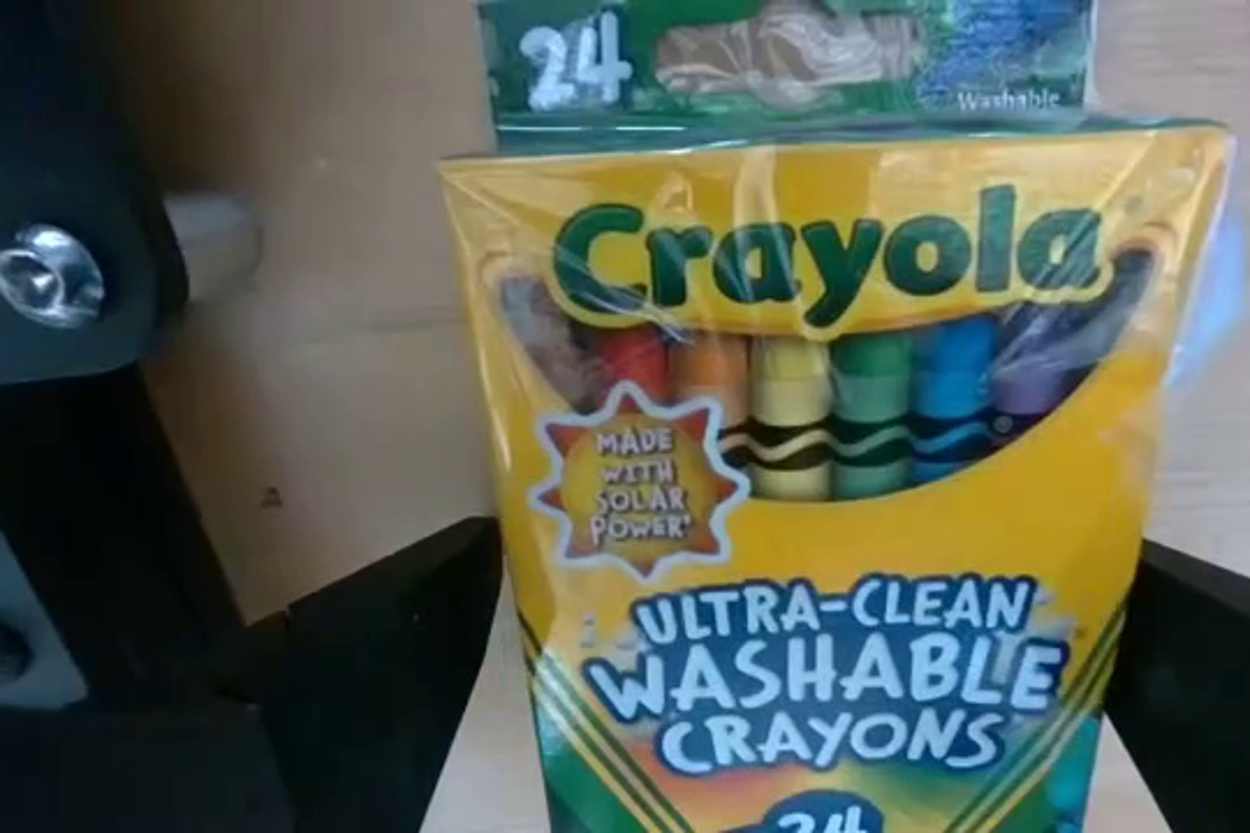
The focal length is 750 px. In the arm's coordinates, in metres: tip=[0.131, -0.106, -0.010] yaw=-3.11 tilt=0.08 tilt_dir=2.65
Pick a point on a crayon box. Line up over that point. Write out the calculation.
Crayon box: pixel (806, 463)
Spot straight below the gripper: (765, 555)
Error right in the image ≈ 0.000 m
Error up in the image ≈ 0.028 m
Image right, in the arm's axes = (cos(yaw), sin(yaw)) = (cos(-3.11), sin(-3.11)) = (-1.000, -0.032)
Image up, in the arm's axes = (-sin(yaw), cos(yaw)) = (0.032, -1.000)
Move = error right × image right + error up × image up = 0.000 × (-1.000, -0.032) + 0.028 × (0.032, -1.000) = (0.001, -0.028) m
Target = tip + move = (0.131, -0.106) + (0.001, -0.028) = (0.132, -0.134) m
Length of the move = √(0.001² + (-0.028)²) = 0.028 m
Lined up before moving (within 0.02 m)? 0.028 ≥ 0.02, so no
